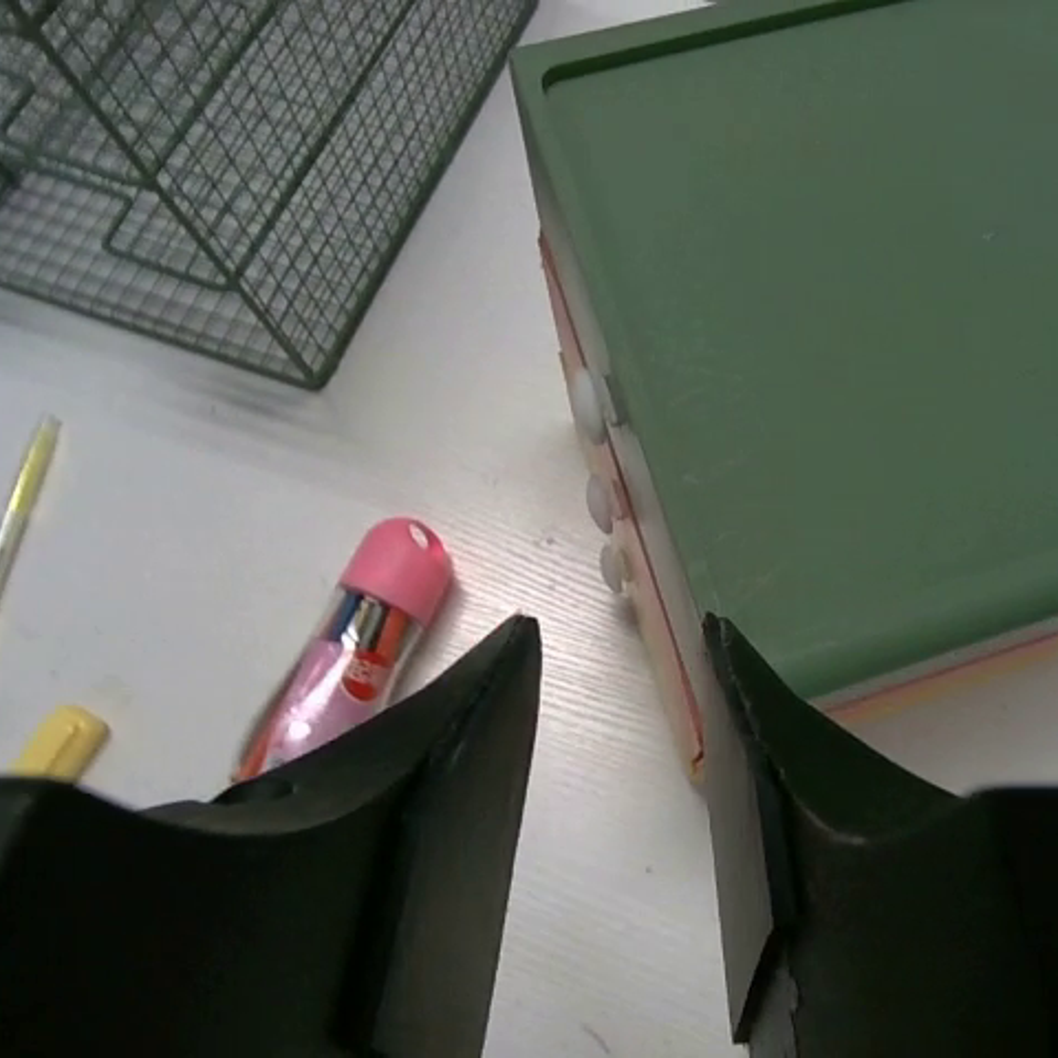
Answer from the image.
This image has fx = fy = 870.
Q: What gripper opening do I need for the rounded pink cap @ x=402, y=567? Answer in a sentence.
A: The physical width of the rounded pink cap @ x=402, y=567 comes out to 1.6 inches.
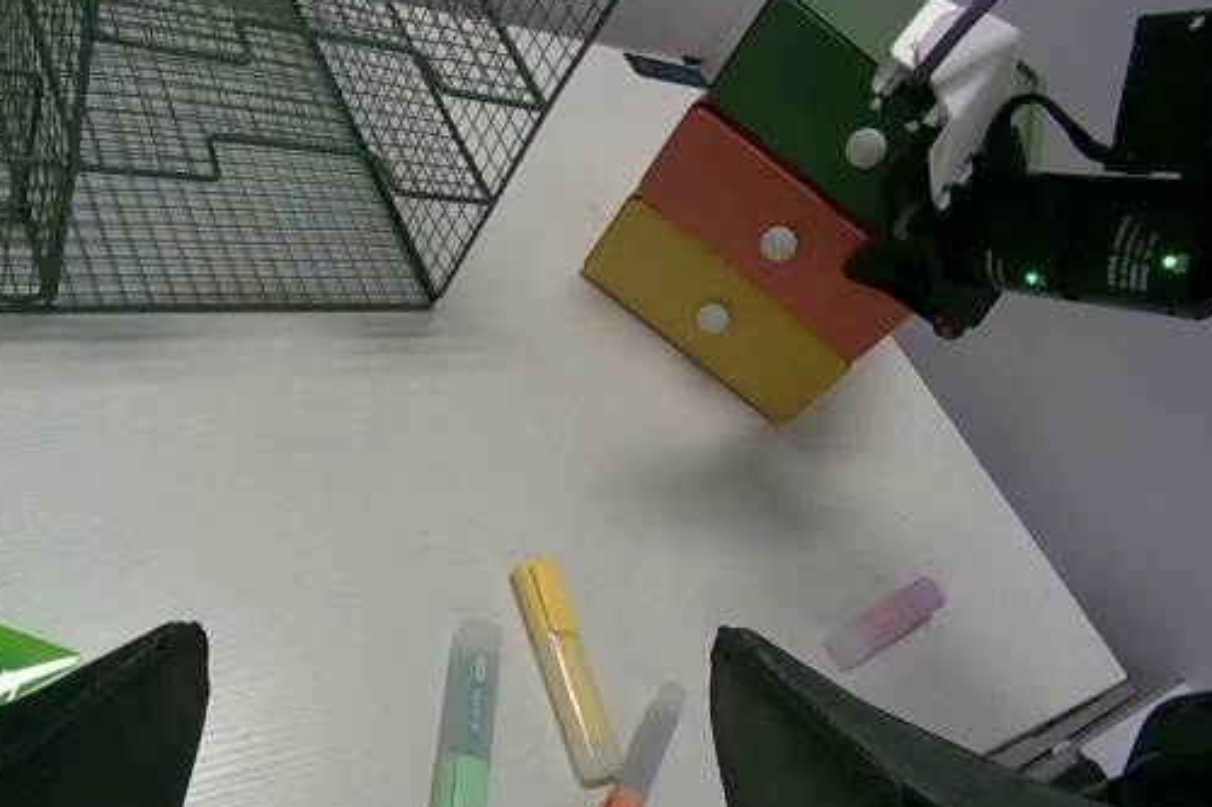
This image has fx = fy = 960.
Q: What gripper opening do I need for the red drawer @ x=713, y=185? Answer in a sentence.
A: The physical width of the red drawer @ x=713, y=185 comes out to 2.5 inches.
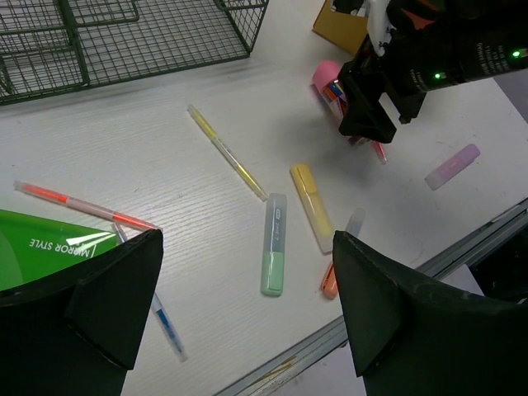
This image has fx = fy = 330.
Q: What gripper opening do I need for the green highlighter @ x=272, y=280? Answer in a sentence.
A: The physical width of the green highlighter @ x=272, y=280 comes out to 1.0 inches.
